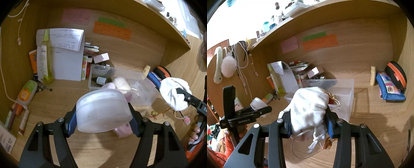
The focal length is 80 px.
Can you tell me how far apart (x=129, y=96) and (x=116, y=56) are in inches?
10.92

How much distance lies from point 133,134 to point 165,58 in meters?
0.565

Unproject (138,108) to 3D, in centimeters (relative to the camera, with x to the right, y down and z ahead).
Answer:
(13.5, 9.4, 27.2)

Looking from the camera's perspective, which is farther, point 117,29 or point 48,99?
point 117,29

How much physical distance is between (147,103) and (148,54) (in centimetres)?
34.8

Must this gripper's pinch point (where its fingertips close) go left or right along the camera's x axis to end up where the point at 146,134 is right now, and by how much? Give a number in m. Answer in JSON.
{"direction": "right", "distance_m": 0.037}

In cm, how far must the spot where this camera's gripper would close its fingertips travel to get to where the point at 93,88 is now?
8.2

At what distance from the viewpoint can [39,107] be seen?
0.597ft

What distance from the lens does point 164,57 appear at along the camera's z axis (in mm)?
440

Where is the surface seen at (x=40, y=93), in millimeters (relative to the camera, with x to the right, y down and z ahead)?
(-230, 36, 224)

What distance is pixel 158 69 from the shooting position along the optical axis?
0.445 meters

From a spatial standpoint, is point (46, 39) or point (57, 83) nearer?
point (46, 39)

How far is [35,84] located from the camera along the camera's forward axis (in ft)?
0.708

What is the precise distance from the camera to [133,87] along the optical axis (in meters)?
0.389

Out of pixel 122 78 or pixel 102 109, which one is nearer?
pixel 102 109

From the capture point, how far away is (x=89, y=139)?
0.154 m

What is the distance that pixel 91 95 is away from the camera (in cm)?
7.5

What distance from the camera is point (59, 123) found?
0.062 metres

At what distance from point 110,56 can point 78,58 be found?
203mm

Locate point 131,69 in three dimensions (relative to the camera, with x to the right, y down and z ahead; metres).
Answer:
(0.183, -0.093, 0.497)

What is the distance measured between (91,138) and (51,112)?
0.133m

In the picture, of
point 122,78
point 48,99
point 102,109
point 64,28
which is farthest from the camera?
point 122,78

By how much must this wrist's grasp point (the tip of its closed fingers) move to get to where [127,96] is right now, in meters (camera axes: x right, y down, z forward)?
(0.074, 0.003, 0.106)

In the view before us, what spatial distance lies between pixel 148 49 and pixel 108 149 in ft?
1.824

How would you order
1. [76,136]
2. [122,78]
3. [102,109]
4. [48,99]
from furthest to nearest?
[122,78] > [48,99] > [76,136] > [102,109]

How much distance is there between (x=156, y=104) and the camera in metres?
0.307

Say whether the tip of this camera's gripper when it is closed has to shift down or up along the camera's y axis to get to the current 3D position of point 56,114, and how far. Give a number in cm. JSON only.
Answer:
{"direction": "down", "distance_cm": 5.3}
